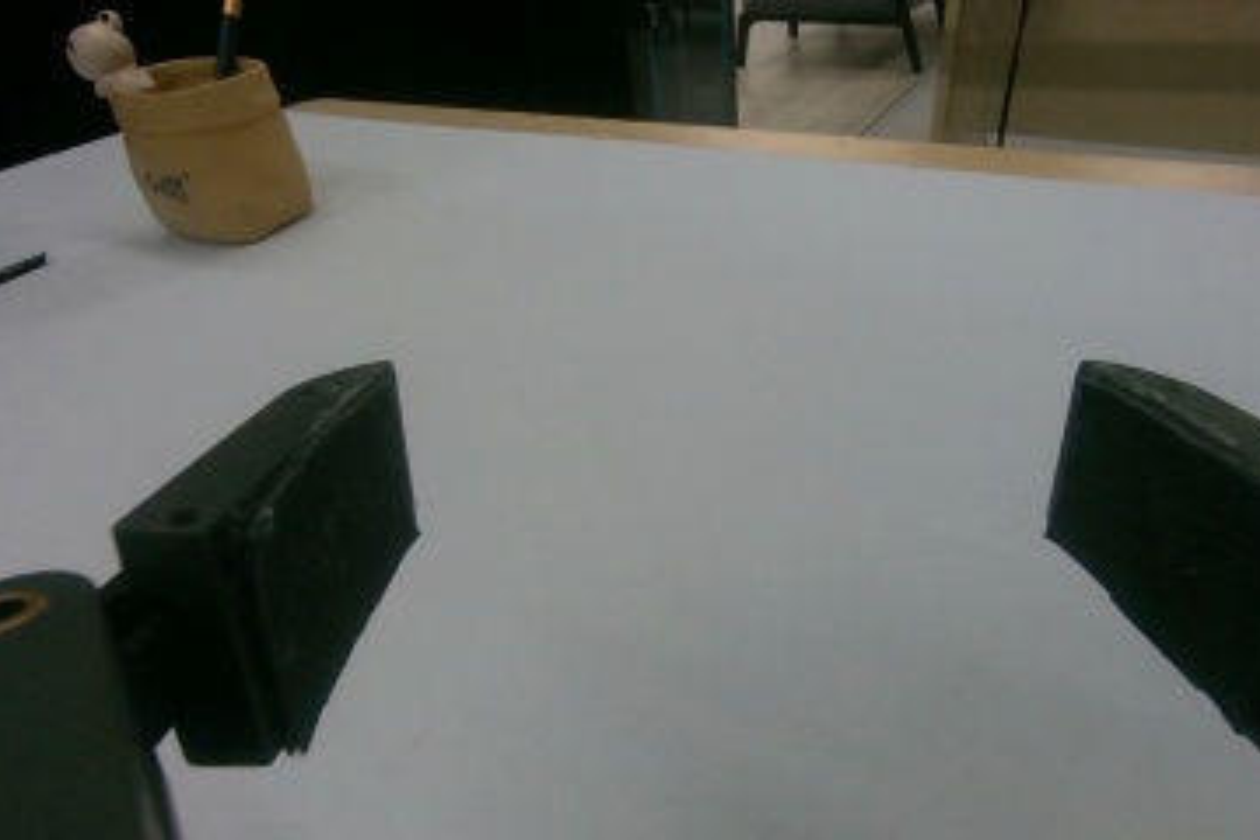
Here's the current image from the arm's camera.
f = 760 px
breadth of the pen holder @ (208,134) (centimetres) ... 8
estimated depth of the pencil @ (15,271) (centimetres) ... 38
